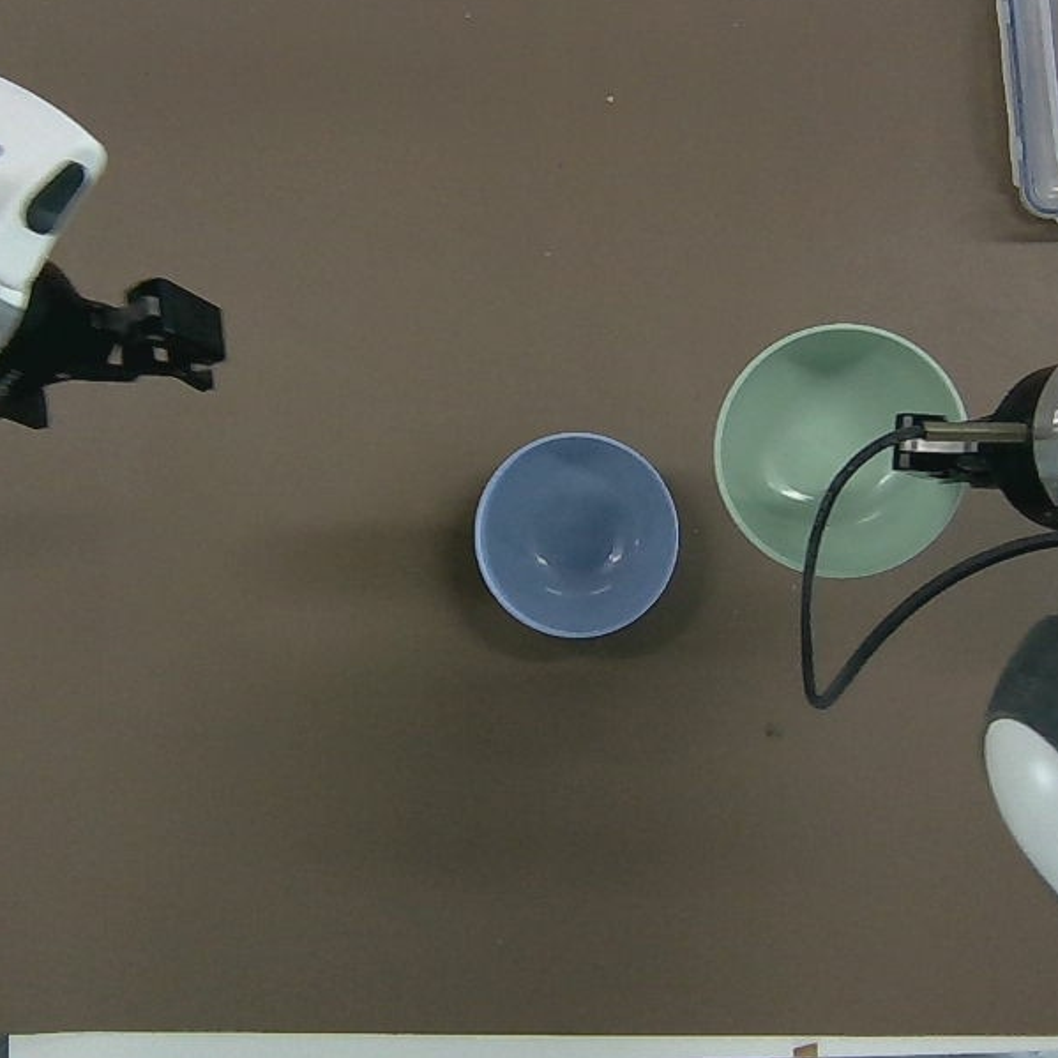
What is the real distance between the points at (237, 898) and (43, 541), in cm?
28.0
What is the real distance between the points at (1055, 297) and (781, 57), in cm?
26.4
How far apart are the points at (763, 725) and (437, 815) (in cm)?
23.3
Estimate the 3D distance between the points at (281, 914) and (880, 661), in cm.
44.2
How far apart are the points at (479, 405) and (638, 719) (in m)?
0.246
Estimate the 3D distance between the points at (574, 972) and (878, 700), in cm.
27.7
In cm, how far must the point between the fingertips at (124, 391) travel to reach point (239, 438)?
21.8
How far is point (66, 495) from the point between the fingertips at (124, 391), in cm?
24.5
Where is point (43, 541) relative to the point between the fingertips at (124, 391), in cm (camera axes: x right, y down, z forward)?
-12.9, 9.9, 20.5
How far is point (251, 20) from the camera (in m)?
0.892
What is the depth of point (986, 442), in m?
0.536
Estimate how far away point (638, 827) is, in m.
0.823
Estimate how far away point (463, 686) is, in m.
0.840
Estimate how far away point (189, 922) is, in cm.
81.8
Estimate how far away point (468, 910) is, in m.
0.817
